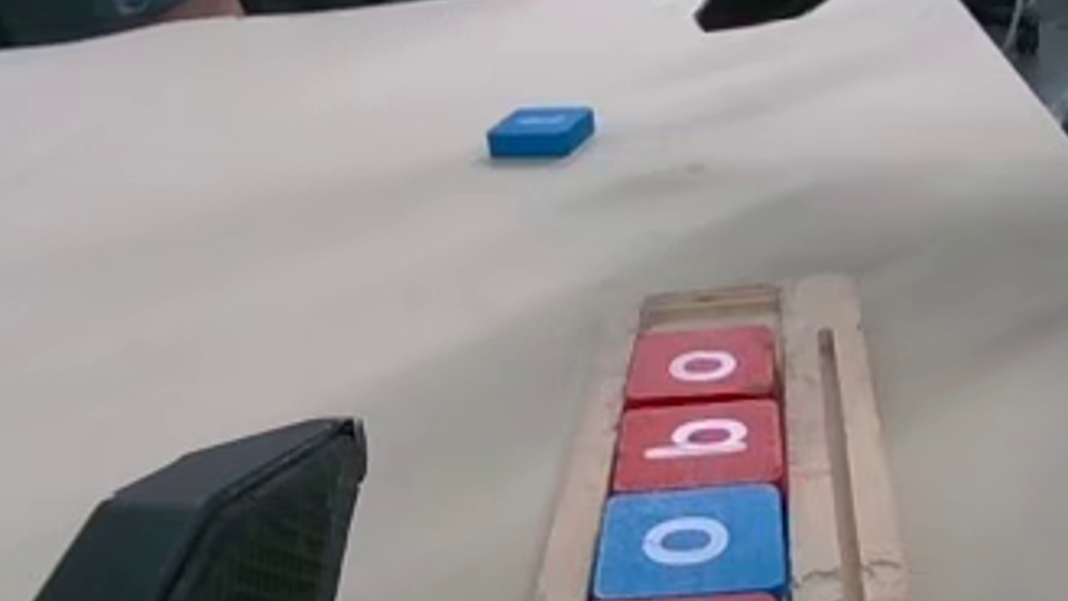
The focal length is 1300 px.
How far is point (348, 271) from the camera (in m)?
0.370
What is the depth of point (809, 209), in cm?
37.2
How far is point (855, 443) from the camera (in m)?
0.243
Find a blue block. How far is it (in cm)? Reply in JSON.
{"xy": [673, 544], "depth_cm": 21.2}
